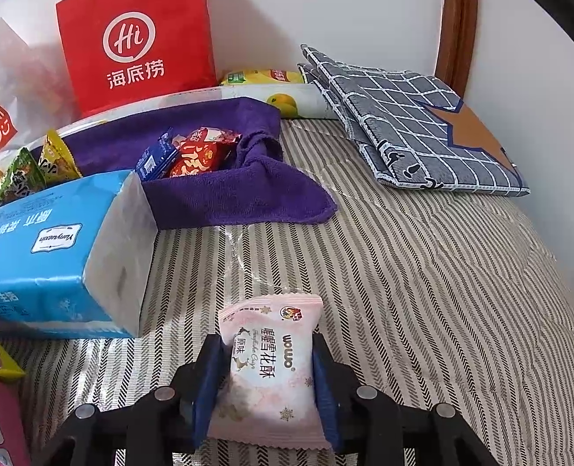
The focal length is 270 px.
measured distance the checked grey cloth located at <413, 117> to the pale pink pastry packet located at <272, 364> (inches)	13.6
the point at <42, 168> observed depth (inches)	7.5
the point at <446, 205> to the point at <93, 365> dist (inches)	11.7
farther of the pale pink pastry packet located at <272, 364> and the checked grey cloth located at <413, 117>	checked grey cloth
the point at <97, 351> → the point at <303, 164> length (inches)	8.9
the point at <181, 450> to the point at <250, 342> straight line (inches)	2.2
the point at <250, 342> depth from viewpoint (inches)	4.1
